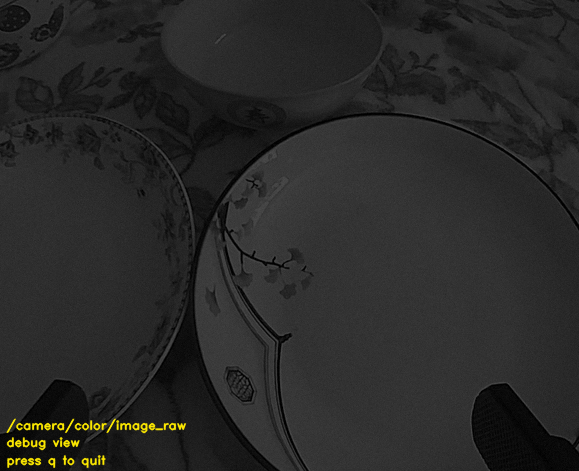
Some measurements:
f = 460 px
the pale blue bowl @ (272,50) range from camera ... 25.3 cm
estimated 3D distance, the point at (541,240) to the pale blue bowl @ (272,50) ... 17.9 cm
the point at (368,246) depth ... 21.6 cm
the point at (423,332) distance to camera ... 19.5 cm
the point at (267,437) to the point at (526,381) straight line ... 11.8 cm
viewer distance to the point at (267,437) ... 15.1 cm
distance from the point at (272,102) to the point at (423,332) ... 12.0 cm
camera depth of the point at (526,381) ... 18.0 cm
